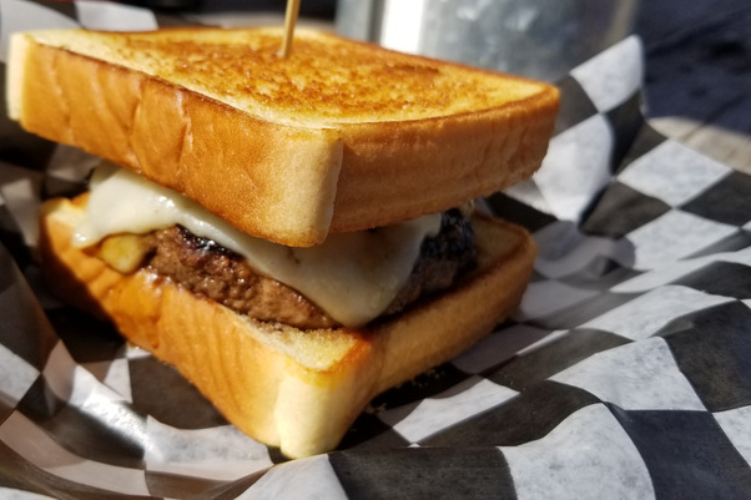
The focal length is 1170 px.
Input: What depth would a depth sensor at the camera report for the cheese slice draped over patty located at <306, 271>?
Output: roughly 30.3cm
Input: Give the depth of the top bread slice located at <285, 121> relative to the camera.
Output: roughly 29.1cm
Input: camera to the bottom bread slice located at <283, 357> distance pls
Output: roughly 29.8cm
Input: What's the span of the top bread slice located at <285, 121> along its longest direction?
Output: roughly 14.6cm
